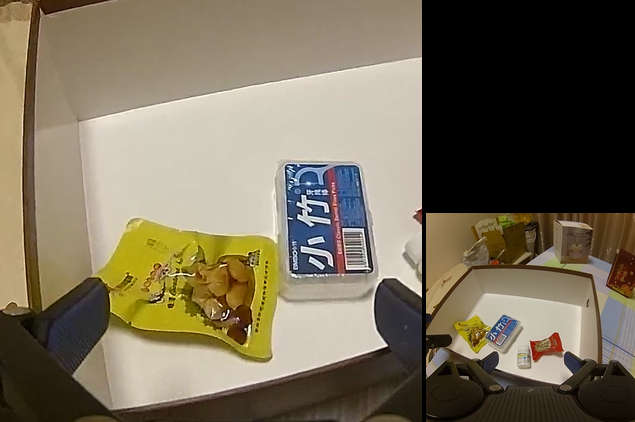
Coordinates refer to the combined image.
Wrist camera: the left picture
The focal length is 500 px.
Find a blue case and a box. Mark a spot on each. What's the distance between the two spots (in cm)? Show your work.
Blue case: pixel (326, 228), depth ≈ 28.5 cm
Box: pixel (253, 14), depth ≈ 33.1 cm
Gap in the image plane ≈ 14.6 cm
Depth gap = 33.1 - 28.5 = 4.6 cm
Straight-line distance = √(gap in the image plane² + depth gap²) = √(14.6² + 4.6²) = 15.3 cm
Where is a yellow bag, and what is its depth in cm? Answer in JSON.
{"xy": [196, 291], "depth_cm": 27.4}
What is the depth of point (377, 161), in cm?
35.1
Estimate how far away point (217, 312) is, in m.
0.269
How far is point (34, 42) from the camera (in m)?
0.265
